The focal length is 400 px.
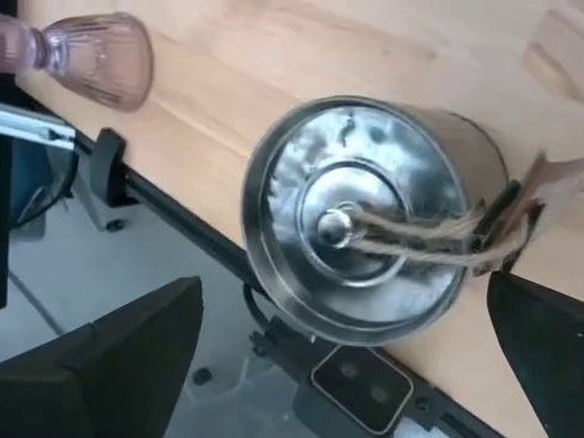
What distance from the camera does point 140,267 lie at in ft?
5.67

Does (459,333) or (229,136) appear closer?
(459,333)

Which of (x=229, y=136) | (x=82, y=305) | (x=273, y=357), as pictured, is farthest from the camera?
(x=82, y=305)

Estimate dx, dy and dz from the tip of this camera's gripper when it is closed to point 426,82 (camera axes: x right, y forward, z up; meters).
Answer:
(0.046, 0.070, 0.082)

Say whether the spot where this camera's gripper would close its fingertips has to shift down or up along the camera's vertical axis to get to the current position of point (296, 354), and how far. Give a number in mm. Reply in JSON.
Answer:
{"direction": "down", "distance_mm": 52}

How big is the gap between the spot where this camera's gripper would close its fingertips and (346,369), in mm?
102

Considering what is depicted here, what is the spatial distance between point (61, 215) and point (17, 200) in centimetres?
75.2

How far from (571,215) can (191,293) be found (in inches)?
5.98

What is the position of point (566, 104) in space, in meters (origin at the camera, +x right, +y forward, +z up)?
(0.109, 0.149, 0.046)

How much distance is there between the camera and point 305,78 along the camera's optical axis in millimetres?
214

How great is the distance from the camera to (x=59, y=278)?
2.19 metres

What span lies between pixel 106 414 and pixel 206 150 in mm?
216

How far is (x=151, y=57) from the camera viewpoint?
11.03 inches

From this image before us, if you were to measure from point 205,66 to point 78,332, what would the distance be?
21.6 centimetres

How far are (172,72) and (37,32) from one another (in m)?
0.08

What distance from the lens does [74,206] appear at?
6.372 feet

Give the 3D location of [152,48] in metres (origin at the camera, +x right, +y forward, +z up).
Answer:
(-0.097, 0.278, 0.119)

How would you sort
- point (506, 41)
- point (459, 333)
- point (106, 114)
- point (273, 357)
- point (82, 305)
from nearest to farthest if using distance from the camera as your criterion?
point (506, 41), point (459, 333), point (273, 357), point (106, 114), point (82, 305)

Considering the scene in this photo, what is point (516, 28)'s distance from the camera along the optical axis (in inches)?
6.09

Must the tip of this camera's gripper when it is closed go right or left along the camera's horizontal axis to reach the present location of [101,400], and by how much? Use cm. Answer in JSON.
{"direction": "left", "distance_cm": 4.7}

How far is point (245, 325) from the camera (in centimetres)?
140.9

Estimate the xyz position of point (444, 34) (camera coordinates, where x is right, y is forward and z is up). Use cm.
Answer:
(6.8, 17.0, 8.2)

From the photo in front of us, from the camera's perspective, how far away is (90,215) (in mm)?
1863

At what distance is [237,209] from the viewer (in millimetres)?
261

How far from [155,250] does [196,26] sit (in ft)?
4.94

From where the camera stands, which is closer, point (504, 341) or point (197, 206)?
point (504, 341)
